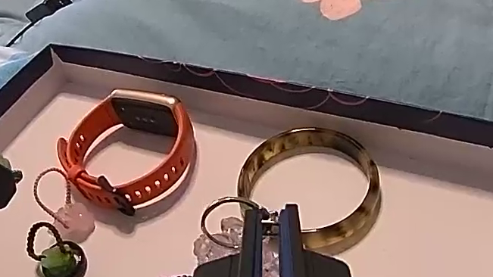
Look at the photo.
Hey, how wide's the orange-strapped smartwatch? Use millimeters.
Answer:
65 mm
Estimate the camera's range to the orange-strapped smartwatch. Use millimeters.
Answer:
235 mm
